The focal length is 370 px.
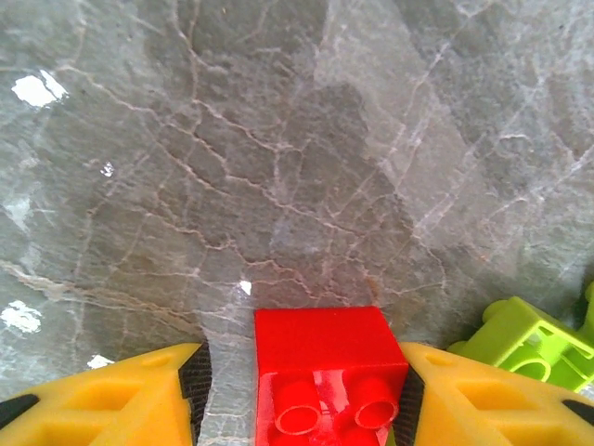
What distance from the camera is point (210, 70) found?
6.3 cm

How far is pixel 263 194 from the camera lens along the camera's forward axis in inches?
2.95

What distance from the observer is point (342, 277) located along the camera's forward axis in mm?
87

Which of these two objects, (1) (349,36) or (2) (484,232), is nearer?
(1) (349,36)

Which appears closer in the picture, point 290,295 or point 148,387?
point 148,387

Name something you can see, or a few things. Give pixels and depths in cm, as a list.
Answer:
- red lego (325,376): 7.5 cm

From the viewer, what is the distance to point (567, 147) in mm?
80

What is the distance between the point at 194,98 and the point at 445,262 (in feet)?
0.22

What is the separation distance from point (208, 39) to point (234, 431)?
0.10m

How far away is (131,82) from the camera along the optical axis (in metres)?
0.06

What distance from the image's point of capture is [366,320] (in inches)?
3.45

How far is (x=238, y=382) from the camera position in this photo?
0.320ft

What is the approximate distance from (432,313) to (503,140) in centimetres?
4.6

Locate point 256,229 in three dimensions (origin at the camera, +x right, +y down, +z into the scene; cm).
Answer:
(-0.8, 0.1, 7.8)

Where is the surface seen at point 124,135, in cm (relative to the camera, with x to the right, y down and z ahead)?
(-3.0, -1.6, 6.6)

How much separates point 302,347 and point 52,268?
0.181 feet

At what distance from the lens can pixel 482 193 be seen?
0.08 m
